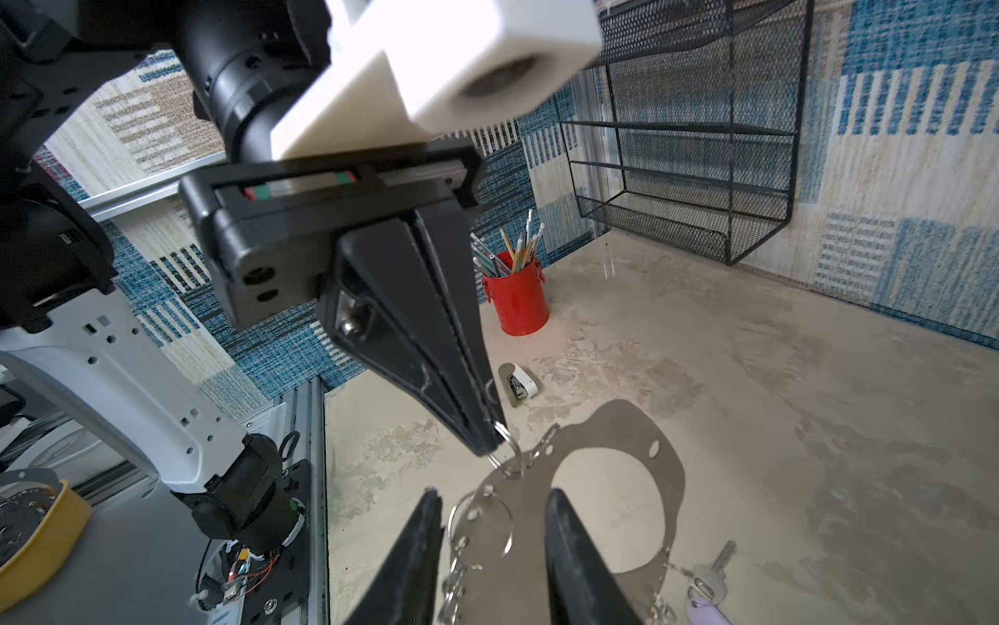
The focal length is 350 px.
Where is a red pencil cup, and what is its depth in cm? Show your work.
Position in the image: (515, 291)
Opposite edges: (496, 309), (543, 292)
Span in pixels = sqrt((543 - 496)**2 + (309 - 292)**2) = 50 px
Real span ~ 8.5 cm
Distance from the camera = focal length * real span / span in pixels = 350 * 8.5 / 50 = 59.5 cm
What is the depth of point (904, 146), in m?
0.379
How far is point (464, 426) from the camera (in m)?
0.128
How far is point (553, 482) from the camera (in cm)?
39.4
